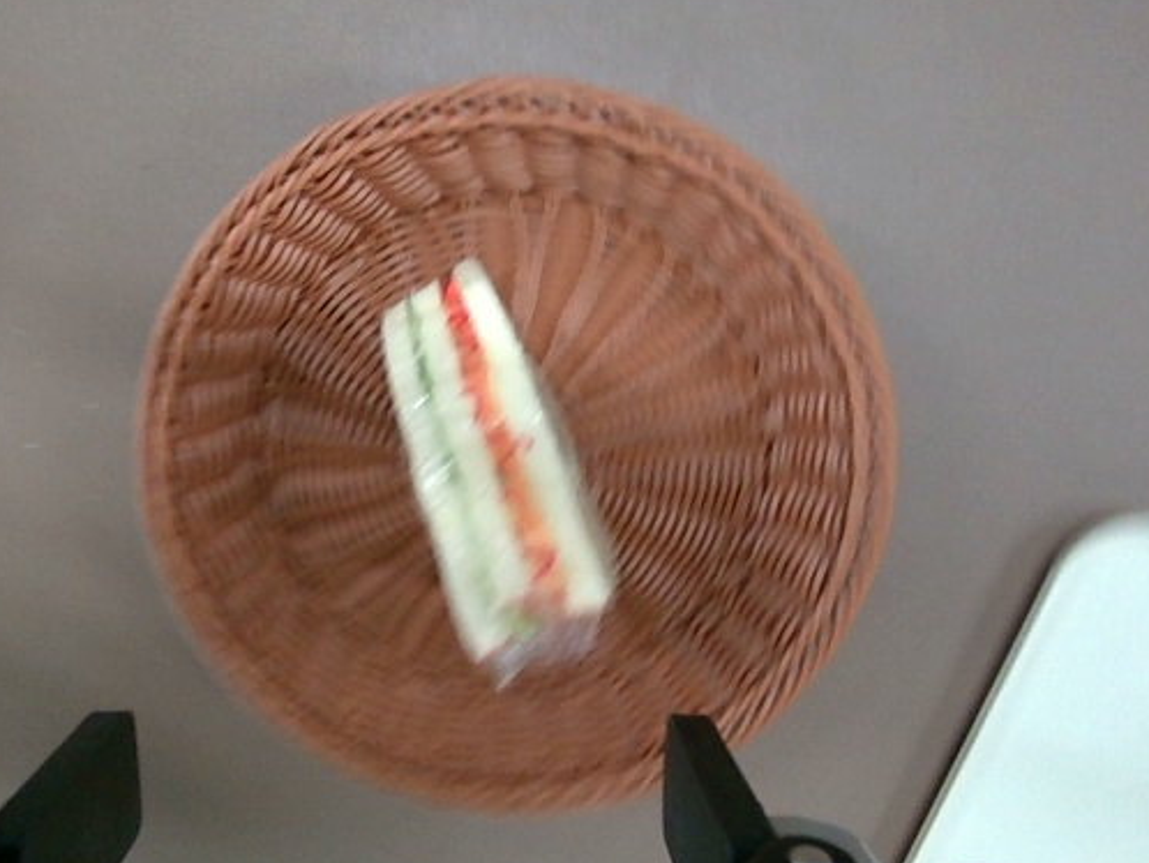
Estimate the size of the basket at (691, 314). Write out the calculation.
Physical size ≈ 28.6 cm
Edge pixels: (141, 444), (891, 444)
Size in pixels = 891 - 141 = 750 px
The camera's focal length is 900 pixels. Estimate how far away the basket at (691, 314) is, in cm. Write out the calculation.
Distance from the camera = focal length × physical size / size in pixels = 900 × 28.6 / 750 = 34.3 cm
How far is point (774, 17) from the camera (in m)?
0.352
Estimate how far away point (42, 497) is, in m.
0.418
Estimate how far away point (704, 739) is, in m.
0.134
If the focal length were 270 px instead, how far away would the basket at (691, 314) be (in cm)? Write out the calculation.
Distance from the camera = focal length × physical size / size in pixels = 270 × 28.6 / 750 = 10.3 cm
